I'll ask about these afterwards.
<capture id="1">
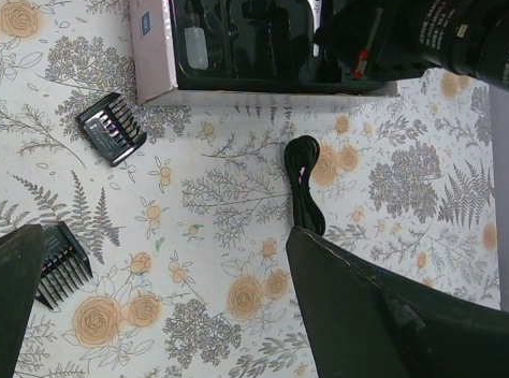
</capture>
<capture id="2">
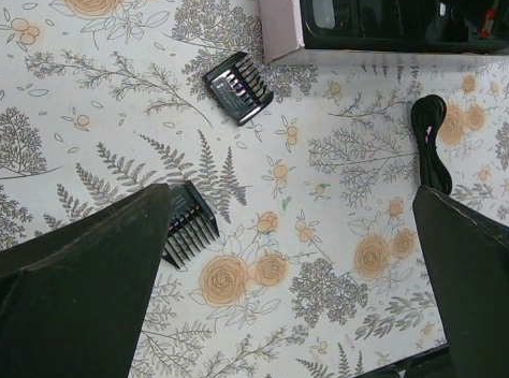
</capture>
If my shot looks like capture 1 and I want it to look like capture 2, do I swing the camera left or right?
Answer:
Left.
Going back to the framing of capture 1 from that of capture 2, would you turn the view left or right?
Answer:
Right.
